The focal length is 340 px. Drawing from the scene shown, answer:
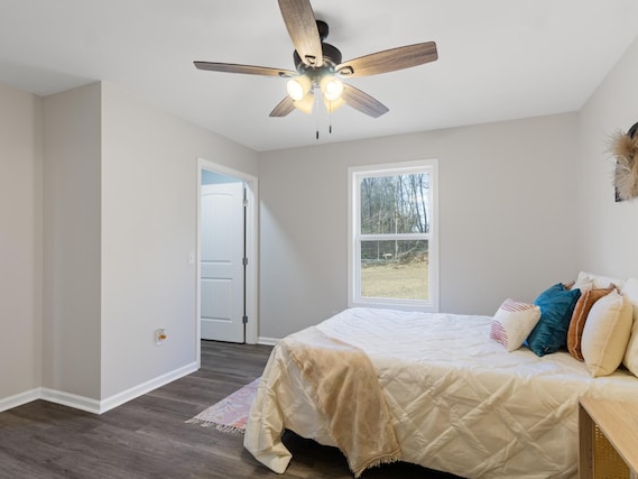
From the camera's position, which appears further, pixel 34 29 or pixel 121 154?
pixel 121 154

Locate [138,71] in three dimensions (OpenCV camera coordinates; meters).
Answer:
(-1.29, -1.21, 2.51)

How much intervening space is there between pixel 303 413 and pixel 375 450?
447mm

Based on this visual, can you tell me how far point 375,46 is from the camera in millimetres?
2103

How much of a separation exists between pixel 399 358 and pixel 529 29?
2031 mm

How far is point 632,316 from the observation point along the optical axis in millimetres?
1592

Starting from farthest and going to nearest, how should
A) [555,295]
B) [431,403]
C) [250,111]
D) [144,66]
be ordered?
1. [250,111]
2. [144,66]
3. [555,295]
4. [431,403]

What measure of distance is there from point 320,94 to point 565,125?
231cm

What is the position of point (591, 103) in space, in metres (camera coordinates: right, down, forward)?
(2.26, -1.12, 2.71)

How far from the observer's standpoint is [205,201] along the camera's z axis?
4.65 metres

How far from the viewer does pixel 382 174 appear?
3.90 metres

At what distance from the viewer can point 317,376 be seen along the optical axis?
196 cm

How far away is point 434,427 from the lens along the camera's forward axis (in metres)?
1.73

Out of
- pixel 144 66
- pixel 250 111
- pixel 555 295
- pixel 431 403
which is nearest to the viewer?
pixel 431 403

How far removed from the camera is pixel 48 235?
2.91 m

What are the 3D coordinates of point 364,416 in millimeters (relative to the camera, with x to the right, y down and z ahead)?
(250, 952, 1819)

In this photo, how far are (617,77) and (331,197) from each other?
269 centimetres

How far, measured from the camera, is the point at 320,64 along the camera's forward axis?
1783mm

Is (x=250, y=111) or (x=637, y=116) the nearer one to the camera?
(x=637, y=116)

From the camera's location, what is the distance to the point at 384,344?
213 cm

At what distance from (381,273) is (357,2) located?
275 cm

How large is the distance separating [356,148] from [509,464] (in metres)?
3.21

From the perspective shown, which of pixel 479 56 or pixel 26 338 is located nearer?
pixel 479 56
